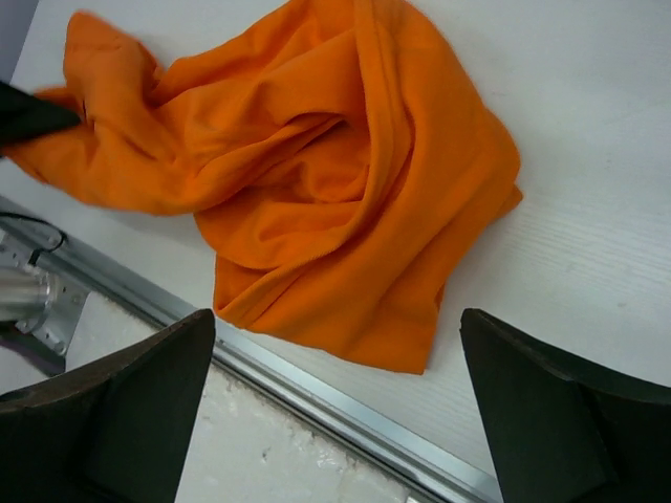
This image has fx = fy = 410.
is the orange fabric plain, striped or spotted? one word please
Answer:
plain
At what distance from the camera does the spot at (336, 189) appear in cm? Digits only.
Answer:
34.4
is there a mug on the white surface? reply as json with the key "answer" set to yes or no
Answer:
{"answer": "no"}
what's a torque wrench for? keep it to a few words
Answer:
tightening bolts to a set torque
Guess how far the spot at pixel (380, 94) is from the lens. Give it in cm. Digits only.
Answer:
23.9
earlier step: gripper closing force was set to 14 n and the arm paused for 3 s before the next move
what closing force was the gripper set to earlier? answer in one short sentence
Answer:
the gripper's closing force was set to 14 n.
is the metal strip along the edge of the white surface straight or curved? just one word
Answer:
straight
